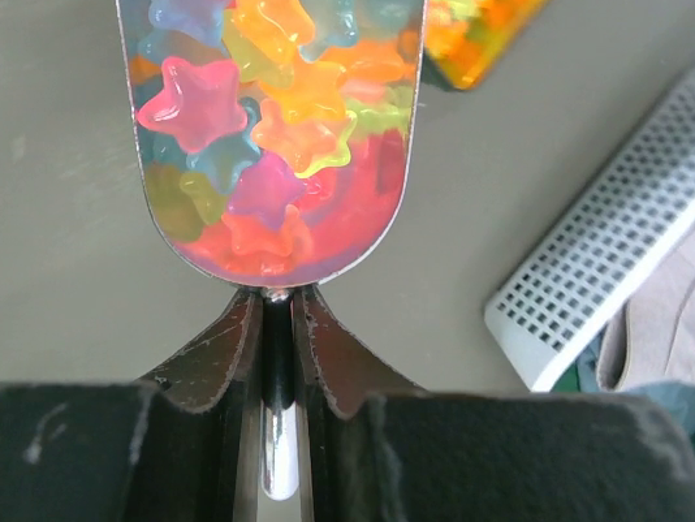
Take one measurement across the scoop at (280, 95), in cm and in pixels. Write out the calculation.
Real span: about 6.1 cm
Edge pixels: (130, 95), (417, 95)
Span in pixels = 417 - 130 = 287 px
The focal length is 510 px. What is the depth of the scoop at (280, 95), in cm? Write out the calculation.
Depth = focal length * real span / span in pixels = 510 * 6.1 / 287 = 10.8 cm
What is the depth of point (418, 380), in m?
0.446
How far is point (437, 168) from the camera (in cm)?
36.8
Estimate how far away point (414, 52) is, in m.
0.107
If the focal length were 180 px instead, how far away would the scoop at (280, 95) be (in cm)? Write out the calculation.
Depth = focal length * real span / span in pixels = 180 * 6.1 / 287 = 3.8 cm
